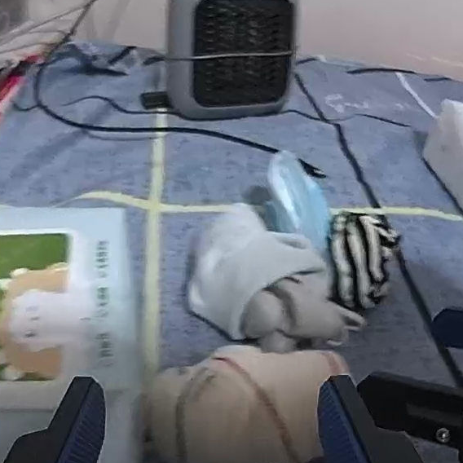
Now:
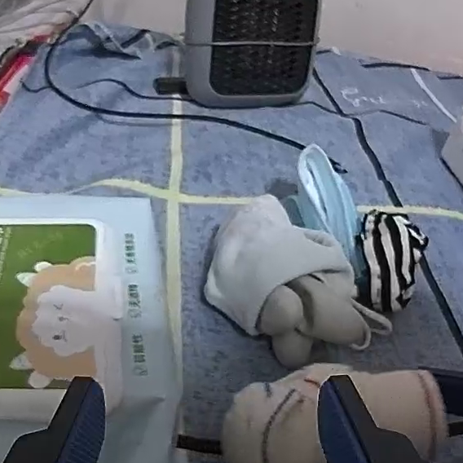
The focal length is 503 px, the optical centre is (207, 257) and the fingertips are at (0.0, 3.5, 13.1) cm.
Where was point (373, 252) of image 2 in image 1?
[342, 251]
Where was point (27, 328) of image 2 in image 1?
[3, 328]
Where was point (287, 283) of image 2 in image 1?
[267, 286]
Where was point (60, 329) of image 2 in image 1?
[33, 328]
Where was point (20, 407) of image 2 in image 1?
out of view
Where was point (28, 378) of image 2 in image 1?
[3, 372]
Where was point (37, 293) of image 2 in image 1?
[14, 296]
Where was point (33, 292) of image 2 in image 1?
[10, 295]
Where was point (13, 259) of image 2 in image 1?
out of view
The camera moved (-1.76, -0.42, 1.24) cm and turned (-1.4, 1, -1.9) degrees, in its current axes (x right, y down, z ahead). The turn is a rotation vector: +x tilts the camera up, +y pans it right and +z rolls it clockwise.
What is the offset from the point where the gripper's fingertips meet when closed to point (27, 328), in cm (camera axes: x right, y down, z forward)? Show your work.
Same point in image 1: (3, 328)
Lens distortion: too large to triangulate
Depth ≈ 15.4 cm
Right of the camera ≈ -5.8 cm
Down from the camera ≈ 2.3 cm
From the fingertips = (right, down, depth) − fingertips = (-5.8, 2.3, 15.4) − (0.0, 3.5, 13.1) = (-5.8, -1.2, 2.3) cm
Between the fingers? no
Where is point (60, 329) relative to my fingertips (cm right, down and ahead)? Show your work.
Same point in image 1: (33, 328)
Lens distortion: too large to triangulate
Depth ≈ 15.6 cm
Right of the camera ≈ -4.7 cm
Down from the camera ≈ 2.3 cm
From the fingertips = (right, down, depth) − fingertips = (-4.7, 2.3, 15.6) − (0.0, 3.5, 13.1) = (-4.7, -1.2, 2.5) cm
Between the fingers? no
